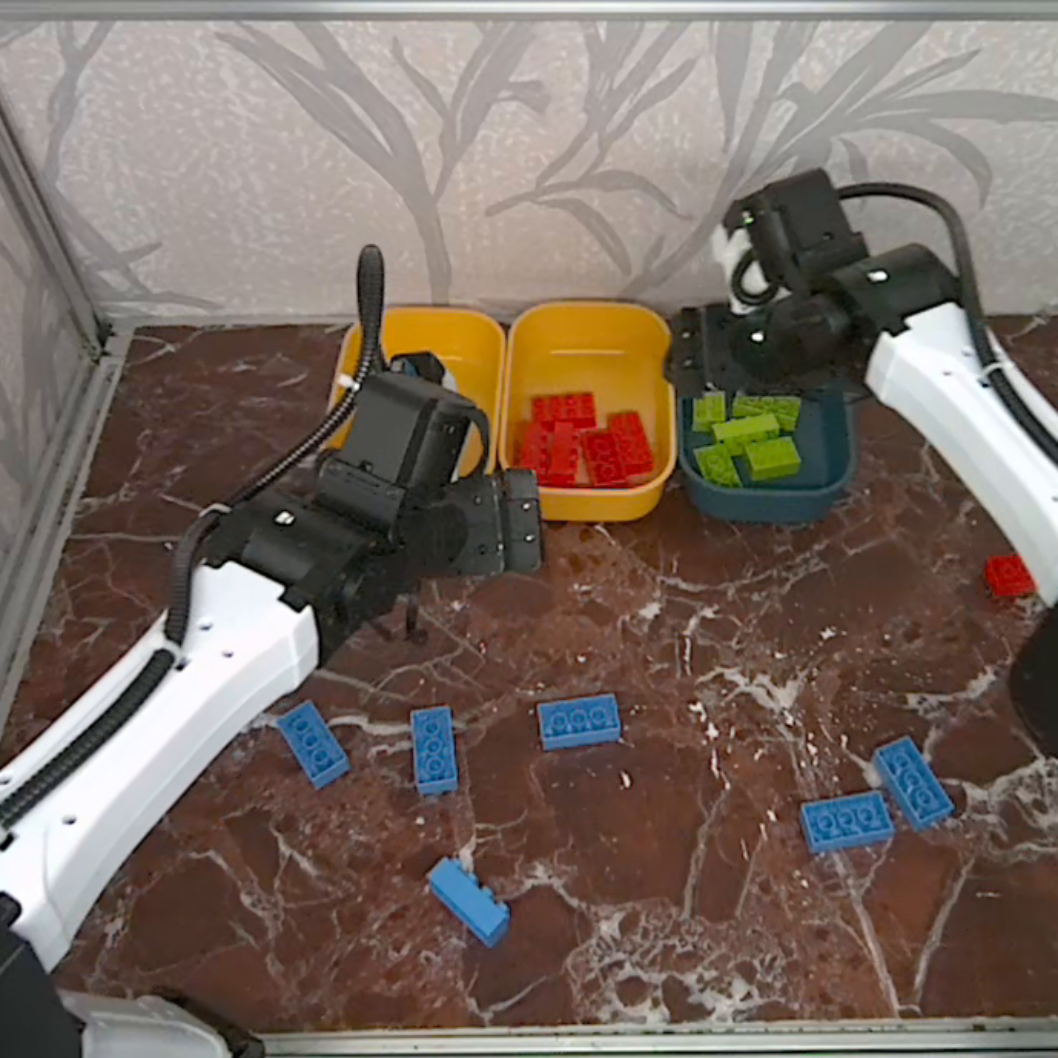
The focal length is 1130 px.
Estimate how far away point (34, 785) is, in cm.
44.8
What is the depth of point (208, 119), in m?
1.078
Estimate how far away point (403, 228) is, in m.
1.181
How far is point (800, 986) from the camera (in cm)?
81.2
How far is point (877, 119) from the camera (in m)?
1.080
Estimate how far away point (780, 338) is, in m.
0.772
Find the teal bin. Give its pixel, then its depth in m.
(799, 499), 1.080 m
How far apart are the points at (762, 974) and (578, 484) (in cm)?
45.4
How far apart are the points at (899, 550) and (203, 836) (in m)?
0.646
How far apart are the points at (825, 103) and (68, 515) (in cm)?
82.5
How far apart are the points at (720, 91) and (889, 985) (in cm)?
76.4
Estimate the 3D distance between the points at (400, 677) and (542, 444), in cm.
27.0
